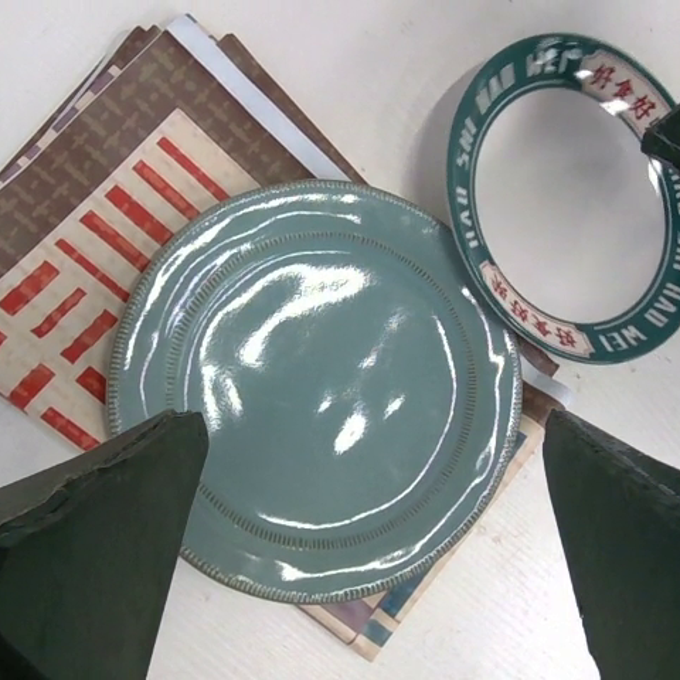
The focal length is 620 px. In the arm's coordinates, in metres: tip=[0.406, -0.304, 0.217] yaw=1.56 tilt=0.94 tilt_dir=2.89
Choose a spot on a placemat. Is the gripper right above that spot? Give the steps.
Placemat: pixel (10, 291)
Where the gripper would land: (269, 404)
Gap right in the picture: about -0.125 m
Gap up in the picture: about 0.057 m
Picture right, in the arm's axes = (cos(yaw), sin(yaw)) = (cos(1.56), sin(1.56)) = (0.011, 1.000)
Picture up, in the arm's axes = (-sin(yaw), cos(yaw)) = (-1.000, 0.011)
Move = gap right * picture right + gap up * picture up = -0.125 * (0.011, 1.000) + 0.057 * (-1.000, 0.011) = (-0.058, -0.124) m
Target = tip + move = (0.406, -0.304) + (-0.058, -0.124) = (0.348, -0.428) m
Distance to move = sqrt((-0.058)^2 + (-0.124)^2) = 0.137 m
Lined up (within 0.02 m)? 0.137 >= 0.02, so no
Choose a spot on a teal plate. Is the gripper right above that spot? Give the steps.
Teal plate: pixel (310, 332)
Where the gripper would land: (269, 404)
Gap right in the picture: about 0.023 m
Gap up in the picture: about 0.039 m
Picture right, in the arm's axes = (cos(yaw), sin(yaw)) = (cos(1.56), sin(1.56)) = (0.011, 1.000)
Picture up, in the arm's axes = (-sin(yaw), cos(yaw)) = (-1.000, 0.011)
Move = gap right * picture right + gap up * picture up = 0.023 * (0.011, 1.000) + 0.039 * (-1.000, 0.011) = (-0.039, 0.023) m
Target = tip + move = (0.406, -0.304) + (-0.039, 0.023) = (0.367, -0.281) m
Distance to move = sqrt((-0.039)^2 + 0.023^2) = 0.045 m
Lined up (within 0.02 m)? 0.045 >= 0.02, so no
